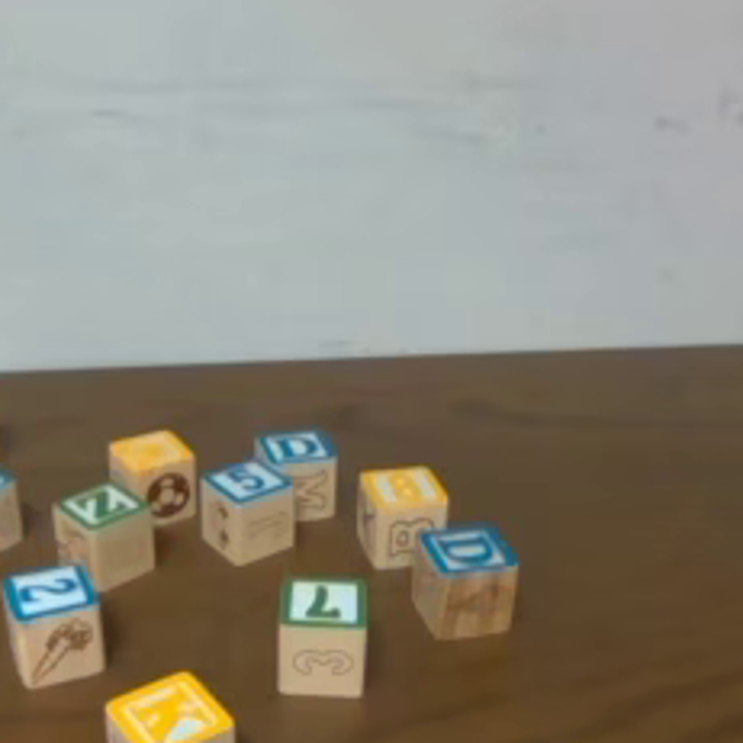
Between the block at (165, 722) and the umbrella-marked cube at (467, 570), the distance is 5 inches.
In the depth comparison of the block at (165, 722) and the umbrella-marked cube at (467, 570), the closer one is the block.
